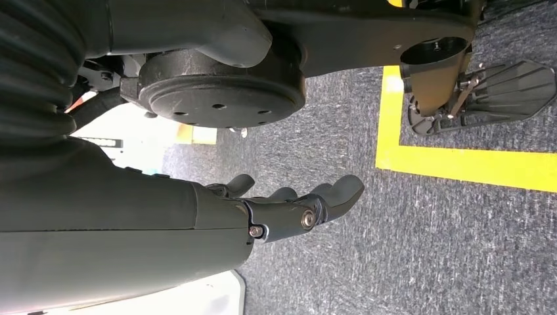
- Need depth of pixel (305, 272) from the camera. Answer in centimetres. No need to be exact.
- 91 centimetres.
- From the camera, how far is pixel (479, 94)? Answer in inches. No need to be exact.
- 22 inches.
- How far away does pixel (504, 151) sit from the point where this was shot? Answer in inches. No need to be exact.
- 21 inches.
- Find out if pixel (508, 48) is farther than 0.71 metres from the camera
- No.
